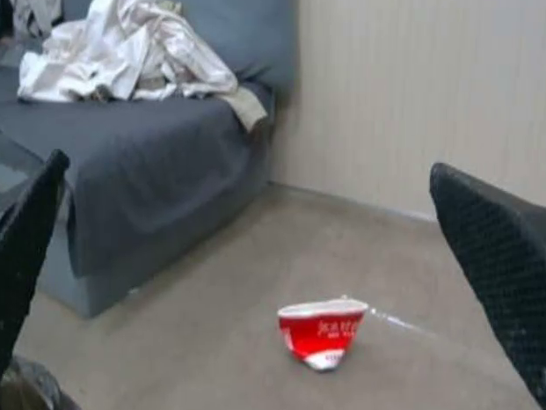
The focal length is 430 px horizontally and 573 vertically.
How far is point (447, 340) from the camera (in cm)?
77.9
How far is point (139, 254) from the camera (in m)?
0.935
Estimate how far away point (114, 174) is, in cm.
82.2
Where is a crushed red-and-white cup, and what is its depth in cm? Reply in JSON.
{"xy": [317, 330], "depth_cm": 73.3}
